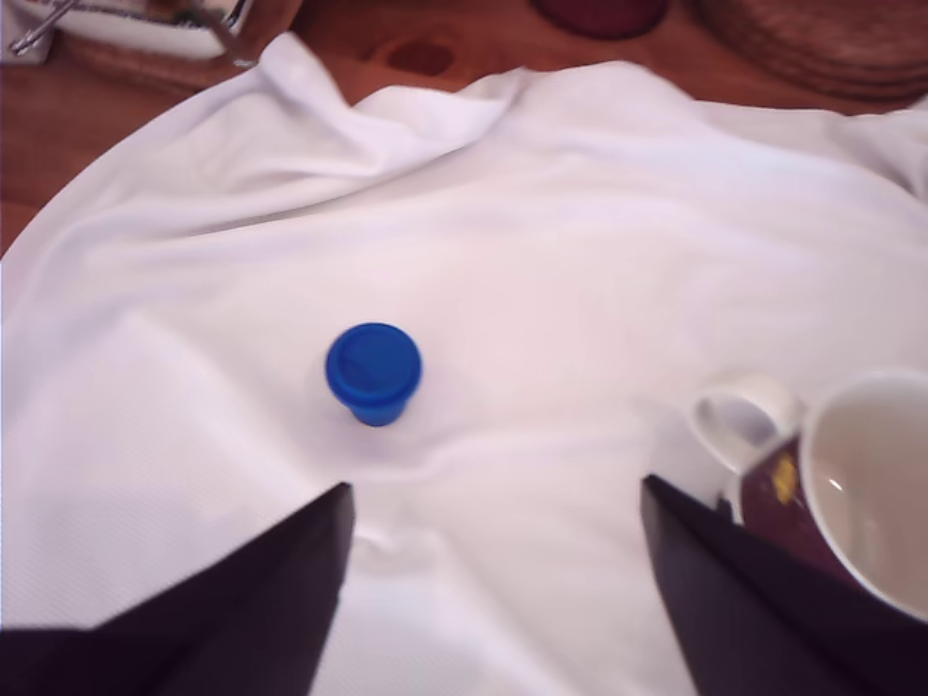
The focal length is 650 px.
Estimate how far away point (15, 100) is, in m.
0.379
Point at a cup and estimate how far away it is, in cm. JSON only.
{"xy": [848, 500], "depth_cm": 28.0}
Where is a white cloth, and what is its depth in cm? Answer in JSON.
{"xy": [551, 290], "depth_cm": 33.3}
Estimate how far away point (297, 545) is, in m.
0.103
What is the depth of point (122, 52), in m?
0.389
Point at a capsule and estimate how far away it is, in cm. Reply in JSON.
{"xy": [374, 370], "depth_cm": 26.8}
